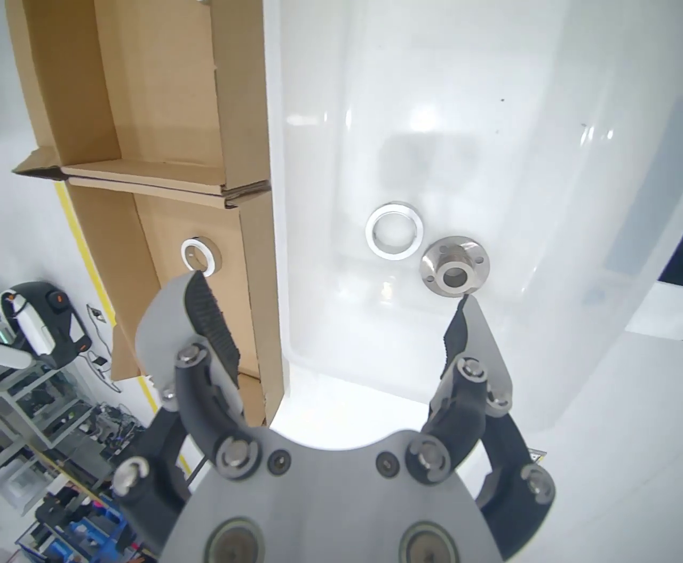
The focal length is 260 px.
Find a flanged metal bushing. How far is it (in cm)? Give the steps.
Position in the image: (455, 267)
Edge pixels: (421, 277), (487, 256)
Apparent span = sqrt((487 - 421)^2 + (277 - 256)^2) = 69 px
Physical span ≈ 5.5 cm
Distance from the camera = focal length * physical span / apparent span = 260 * 5.5 / 69 = 20.7 cm
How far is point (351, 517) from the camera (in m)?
0.049
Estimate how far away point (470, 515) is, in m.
0.050
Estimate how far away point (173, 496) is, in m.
0.061
